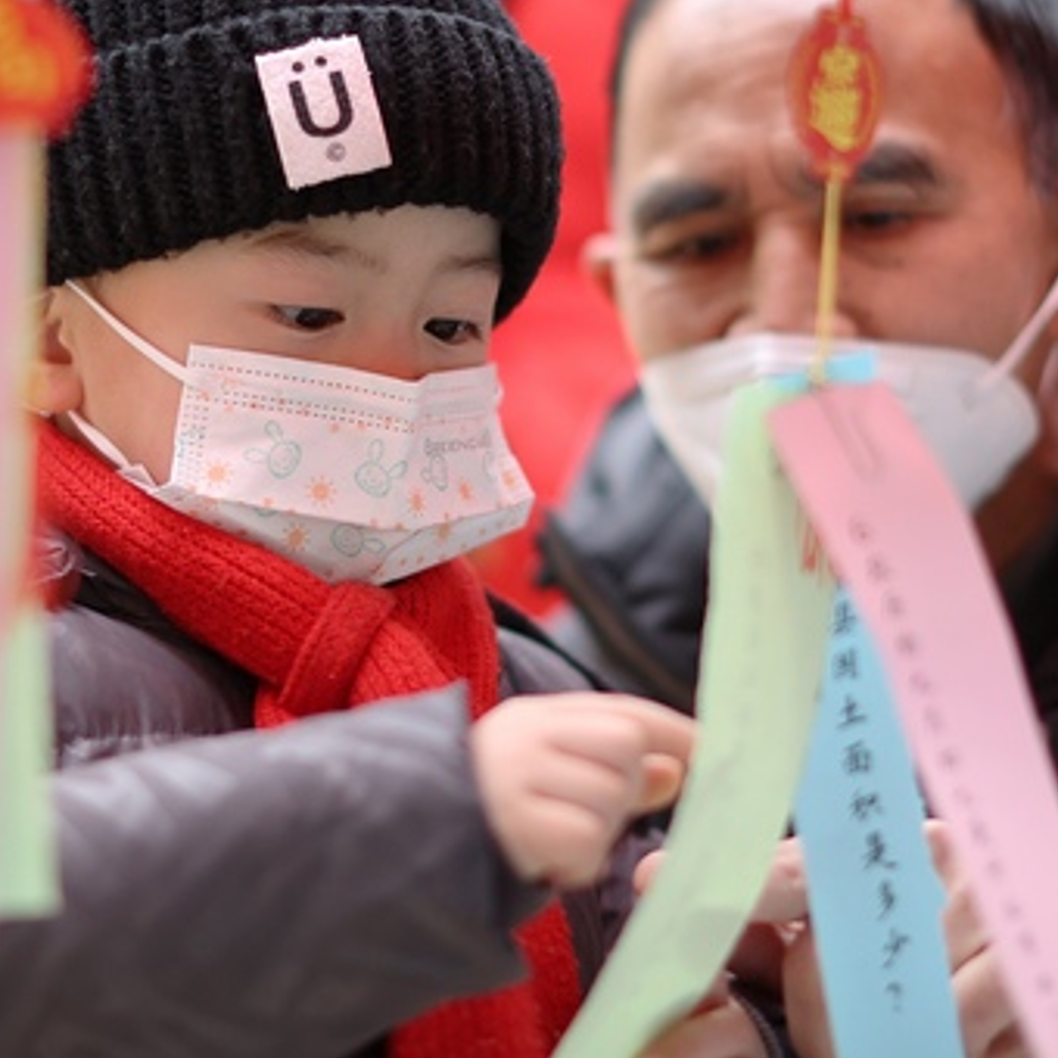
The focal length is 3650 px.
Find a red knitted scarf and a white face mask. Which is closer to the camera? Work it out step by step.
Red knitted scarf: pixel (353, 667), depth ≈ 106.7 cm
White face mask: pixel (913, 374), depth ≈ 130.9 cm
Depths: 106.7 < 130.9
Closer to the camera: red knitted scarf
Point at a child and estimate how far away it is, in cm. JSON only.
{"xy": [259, 670], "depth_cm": 107.6}
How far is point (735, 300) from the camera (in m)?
1.329
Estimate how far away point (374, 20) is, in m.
1.107
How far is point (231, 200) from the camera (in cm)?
108.7
